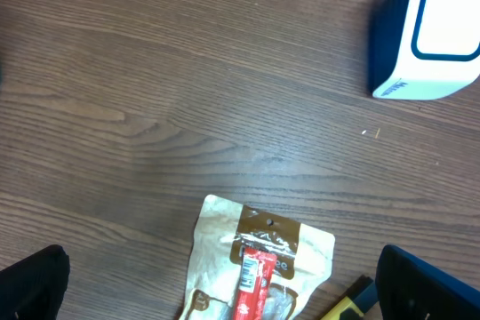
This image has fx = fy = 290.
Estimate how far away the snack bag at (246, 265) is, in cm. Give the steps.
Actual size ≈ 15.3 cm
Opposite edges: (190, 256), (327, 279)
Size in the image = √((327 - 190)² + (279 - 256)²) = 139 px
Depth = focal length · actual size / size in the image = 290 · 15.3 / 139 = 31.9 cm
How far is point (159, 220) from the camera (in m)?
0.328
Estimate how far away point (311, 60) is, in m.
0.339
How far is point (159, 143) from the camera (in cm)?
33.2
